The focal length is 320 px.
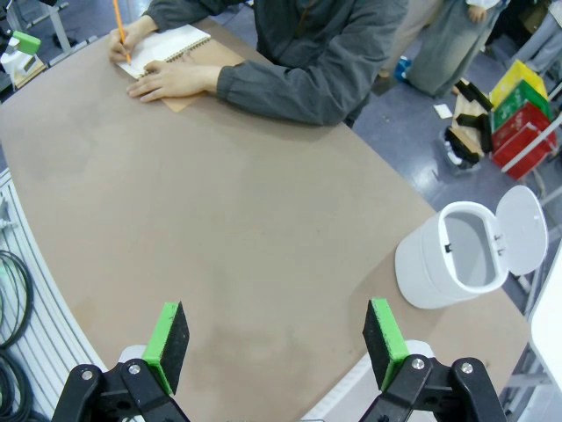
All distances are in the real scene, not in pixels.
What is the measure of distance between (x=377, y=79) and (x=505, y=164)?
108.3cm

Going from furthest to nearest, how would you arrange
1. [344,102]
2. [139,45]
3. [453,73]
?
[453,73] > [139,45] > [344,102]

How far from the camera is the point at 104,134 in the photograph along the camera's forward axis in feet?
1.729

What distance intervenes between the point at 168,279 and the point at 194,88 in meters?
0.353

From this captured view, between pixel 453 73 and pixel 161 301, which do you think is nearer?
pixel 161 301

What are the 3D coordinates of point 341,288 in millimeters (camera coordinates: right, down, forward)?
(92, 107, 475)

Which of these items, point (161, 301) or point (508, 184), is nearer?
point (161, 301)

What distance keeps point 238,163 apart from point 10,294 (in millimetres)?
584

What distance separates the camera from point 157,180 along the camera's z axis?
19.88 inches

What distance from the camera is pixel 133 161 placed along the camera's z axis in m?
0.514

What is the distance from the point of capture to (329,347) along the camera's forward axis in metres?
0.438

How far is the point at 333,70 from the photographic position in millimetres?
527

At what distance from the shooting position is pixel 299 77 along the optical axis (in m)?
0.526

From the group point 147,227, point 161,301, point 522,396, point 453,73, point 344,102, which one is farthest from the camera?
point 453,73

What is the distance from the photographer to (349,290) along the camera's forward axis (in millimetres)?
475

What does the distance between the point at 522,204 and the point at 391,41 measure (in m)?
0.374

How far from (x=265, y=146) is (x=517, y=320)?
60.2cm

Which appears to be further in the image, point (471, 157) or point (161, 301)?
point (471, 157)

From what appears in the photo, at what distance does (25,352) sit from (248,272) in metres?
0.529

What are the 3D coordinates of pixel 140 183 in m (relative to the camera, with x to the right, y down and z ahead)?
(-0.237, -0.060, 0.499)

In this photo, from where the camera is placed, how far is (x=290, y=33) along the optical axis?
675 mm

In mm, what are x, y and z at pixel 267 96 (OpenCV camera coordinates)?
(-24, -218, 540)

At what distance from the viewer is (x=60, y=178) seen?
18.95 inches
